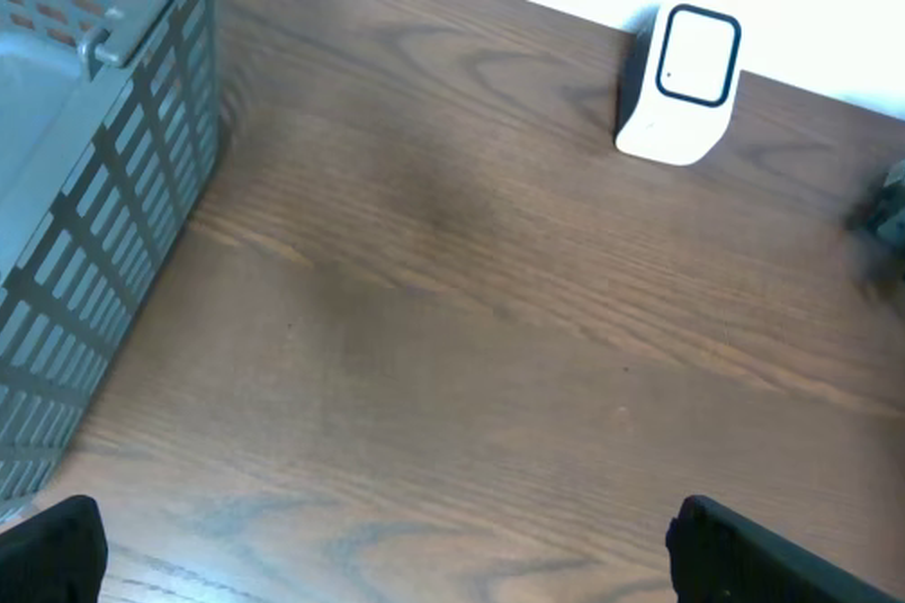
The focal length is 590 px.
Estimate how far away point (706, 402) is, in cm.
52.6
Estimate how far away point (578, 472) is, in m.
0.494
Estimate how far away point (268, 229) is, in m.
0.513
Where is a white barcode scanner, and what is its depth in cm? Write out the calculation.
Location: (684, 63)
Endpoints: (625, 71), (732, 95)
Span in pixels = sqrt((732 - 625)^2 + (95 - 71)^2) = 110 px
Real span: about 9.9 cm
Distance = focal length * real span / span in pixels = 590 * 9.9 / 110 = 53.1 cm
